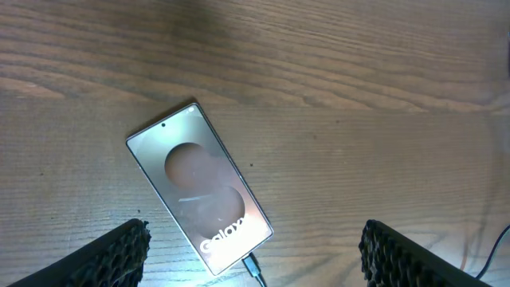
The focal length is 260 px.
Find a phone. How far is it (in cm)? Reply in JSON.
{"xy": [178, 150], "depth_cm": 25.5}
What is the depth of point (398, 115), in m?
0.360
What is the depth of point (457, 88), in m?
0.401
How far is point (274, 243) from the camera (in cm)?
29.4
